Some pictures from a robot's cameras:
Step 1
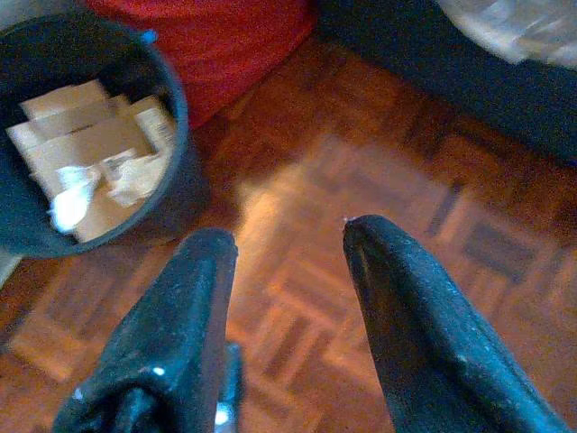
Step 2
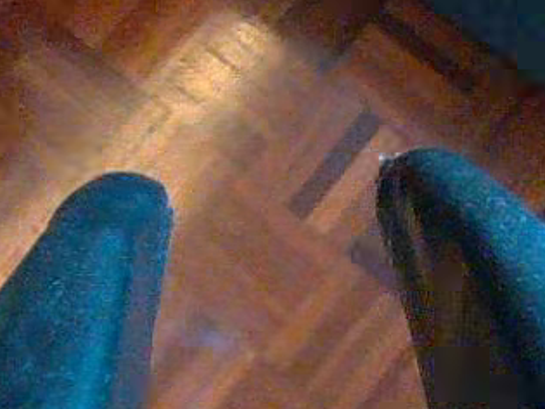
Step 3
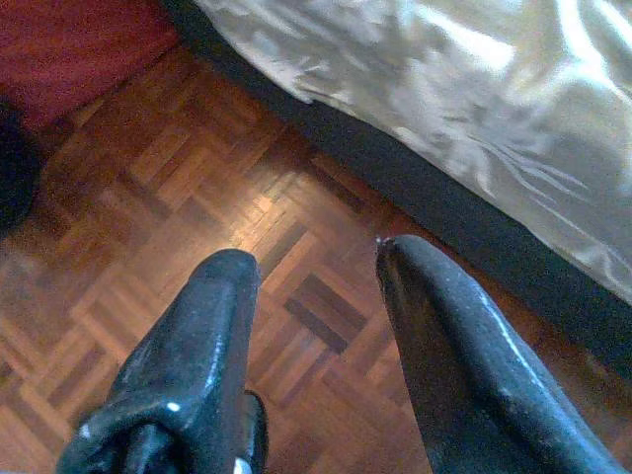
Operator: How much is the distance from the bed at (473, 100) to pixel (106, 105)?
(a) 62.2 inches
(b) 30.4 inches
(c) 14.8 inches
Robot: b
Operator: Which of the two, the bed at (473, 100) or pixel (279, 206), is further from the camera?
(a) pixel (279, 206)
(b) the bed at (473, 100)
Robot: a
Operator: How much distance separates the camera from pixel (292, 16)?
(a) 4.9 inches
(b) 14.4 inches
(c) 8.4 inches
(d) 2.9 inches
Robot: b
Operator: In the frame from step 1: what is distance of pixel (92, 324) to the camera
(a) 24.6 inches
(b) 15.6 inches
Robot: a
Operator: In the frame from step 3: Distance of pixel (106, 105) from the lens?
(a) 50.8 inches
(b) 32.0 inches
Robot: b
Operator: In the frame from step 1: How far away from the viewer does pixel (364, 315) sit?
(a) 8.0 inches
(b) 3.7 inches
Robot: b
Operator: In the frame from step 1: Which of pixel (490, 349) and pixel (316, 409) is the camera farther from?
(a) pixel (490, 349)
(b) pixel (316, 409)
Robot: b
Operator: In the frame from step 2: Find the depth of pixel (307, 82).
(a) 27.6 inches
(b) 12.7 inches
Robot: a
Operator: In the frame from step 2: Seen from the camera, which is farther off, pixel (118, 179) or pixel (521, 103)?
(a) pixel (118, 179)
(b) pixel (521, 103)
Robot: b
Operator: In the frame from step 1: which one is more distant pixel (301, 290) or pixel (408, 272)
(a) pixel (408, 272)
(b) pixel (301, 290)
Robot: b
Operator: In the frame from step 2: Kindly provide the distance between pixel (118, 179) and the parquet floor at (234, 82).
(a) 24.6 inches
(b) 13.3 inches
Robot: a
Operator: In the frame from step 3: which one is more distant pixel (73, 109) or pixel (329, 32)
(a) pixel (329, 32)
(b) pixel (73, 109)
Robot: b
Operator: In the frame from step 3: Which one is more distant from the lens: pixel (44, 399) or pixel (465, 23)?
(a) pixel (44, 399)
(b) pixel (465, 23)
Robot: a
